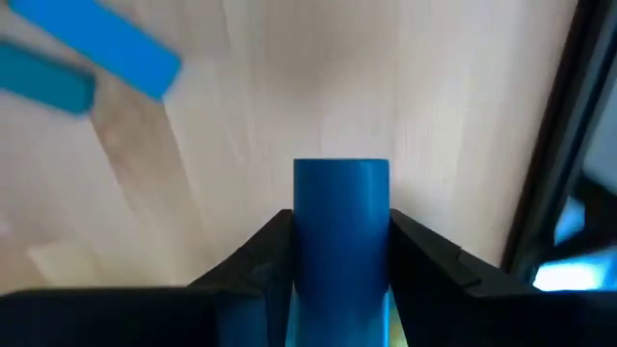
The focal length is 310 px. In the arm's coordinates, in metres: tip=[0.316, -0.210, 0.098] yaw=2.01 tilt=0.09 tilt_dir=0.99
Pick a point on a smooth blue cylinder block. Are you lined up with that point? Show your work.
Smooth blue cylinder block: pixel (341, 207)
Where the gripper would land: (337, 227)
Error right in the picture ~ -0.002 m
Error up in the picture ~ 0.019 m
Picture right, in the arm's axes = (cos(yaw), sin(yaw)) = (cos(2.01), sin(2.01)) = (-0.425, 0.905)
Picture up, in the arm's axes = (-sin(yaw), cos(yaw)) = (-0.905, -0.425)
Move = error right * picture right + error up * picture up = -0.002 * (-0.425, 0.905) + 0.019 * (-0.905, -0.425) = (-0.016, -0.010) m
New position = tip + move = (0.316, -0.210) + (-0.016, -0.010) = (0.300, -0.220) m
Distance to move = sqrt((-0.016)**2 + (-0.010)**2) = 0.019 m
Lined up (within 0.02 m)? 0.019 < 0.02, so yes
